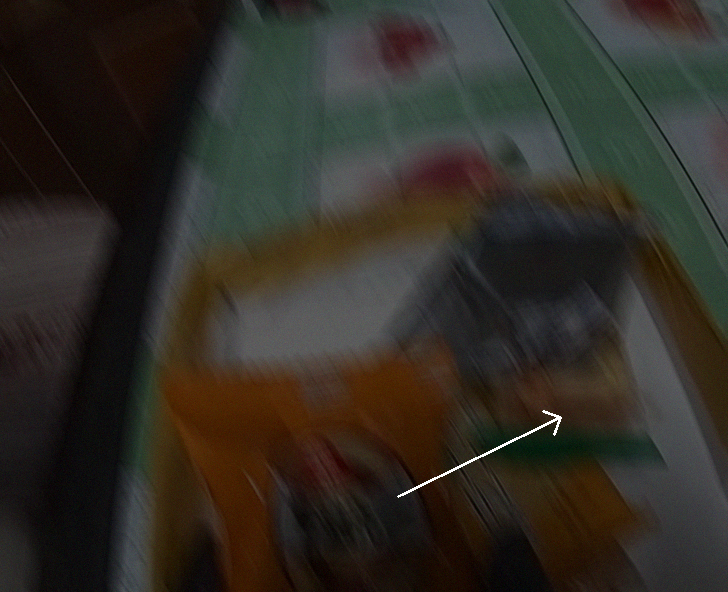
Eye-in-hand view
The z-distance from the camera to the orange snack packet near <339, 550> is 4.0 in.
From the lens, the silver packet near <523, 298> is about 7.0 in away.
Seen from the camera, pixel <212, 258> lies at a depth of 9.2 in.
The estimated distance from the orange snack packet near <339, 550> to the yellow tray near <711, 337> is 5.8 in.
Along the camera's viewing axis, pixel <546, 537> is 6.5 in out.
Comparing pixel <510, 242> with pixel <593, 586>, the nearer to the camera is pixel <593, 586>.
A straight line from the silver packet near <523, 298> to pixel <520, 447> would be 1.8 in long.
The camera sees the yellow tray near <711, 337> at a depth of 7.0 in.
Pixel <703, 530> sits 6.6 in from the camera.
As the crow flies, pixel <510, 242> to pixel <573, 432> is 2.6 in.
